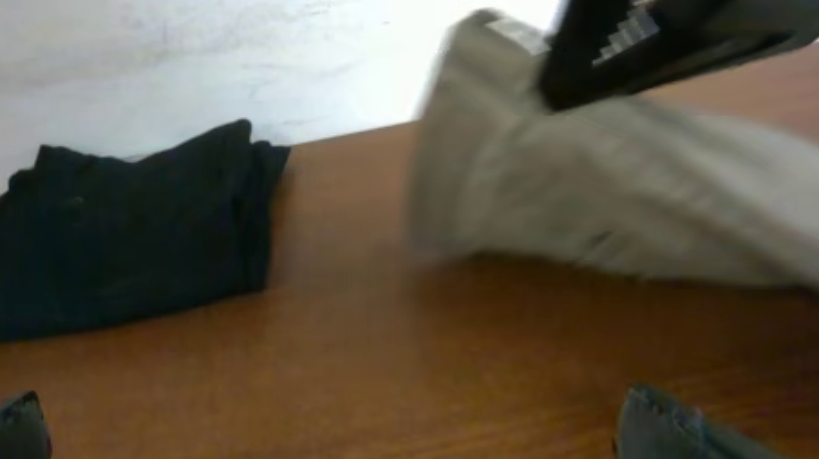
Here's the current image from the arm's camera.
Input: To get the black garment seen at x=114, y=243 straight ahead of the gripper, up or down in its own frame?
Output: down
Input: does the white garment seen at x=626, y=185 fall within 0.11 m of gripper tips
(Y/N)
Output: N
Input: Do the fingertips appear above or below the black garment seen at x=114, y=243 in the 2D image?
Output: below
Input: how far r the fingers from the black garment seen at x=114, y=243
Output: 16.9 in
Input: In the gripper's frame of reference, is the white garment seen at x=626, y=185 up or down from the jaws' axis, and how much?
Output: 1.8 in down
